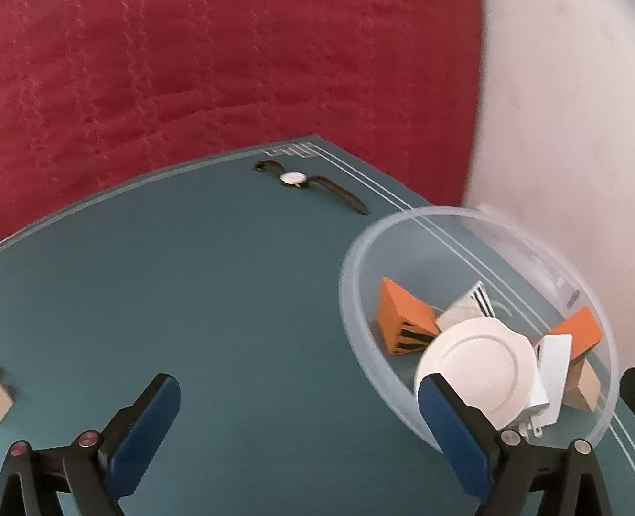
Which of the spot at (493, 134) and the spot at (181, 352) is at the front, depth-wise?
Answer:
The spot at (181, 352)
Distance from the spot at (181, 352) to the spot at (291, 483)? Roughly is fine.
Answer:
11 cm
Compute the depth of the spot at (152, 180) in camera coordinates. Roughly is fine.
Answer:
38 cm
